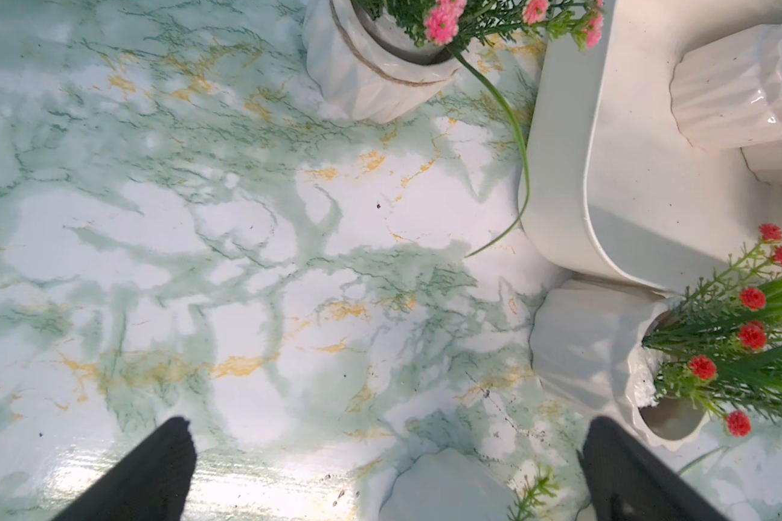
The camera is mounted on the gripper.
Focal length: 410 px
With the gripper as reference, the potted gypsophila at <758, 89> sits to the right.
The distance from the fingertips to the pot at <444, 511> is 16.5 centimetres.
From the hand camera's perspective, the potted gypsophila at <758, 89> is offset from the gripper centerline by 2.5 centimetres up.
